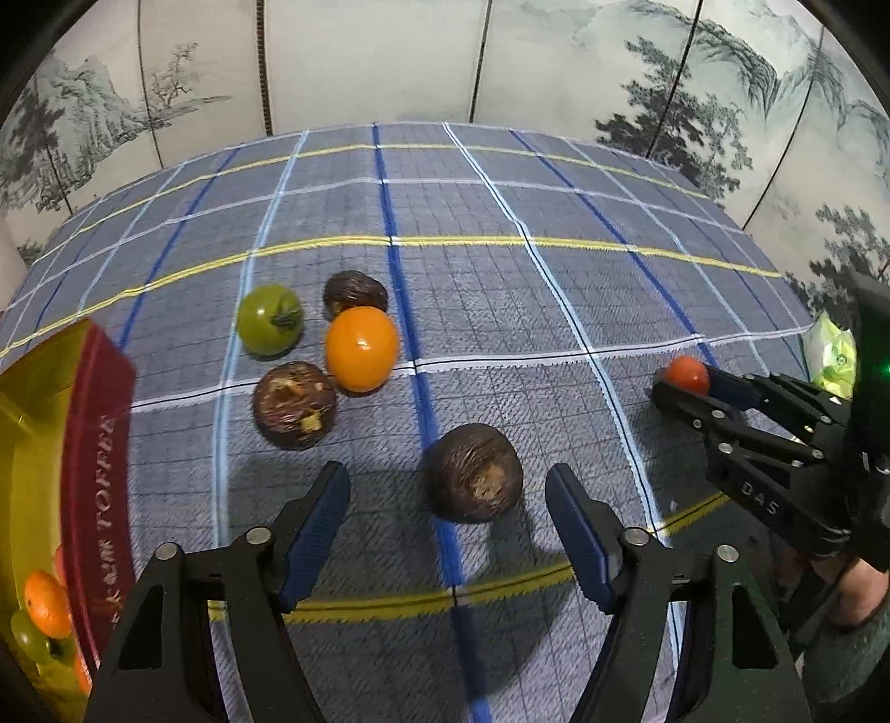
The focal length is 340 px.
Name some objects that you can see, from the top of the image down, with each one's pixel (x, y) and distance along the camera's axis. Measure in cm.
dark brown round fruit: [344, 290], 15.9 cm
green tomato: [270, 318], 14.6 cm
orange fruit: [362, 343], 14.3 cm
dark brown round fruit: [294, 403], 13.1 cm
dark brown round fruit: [473, 473], 12.0 cm

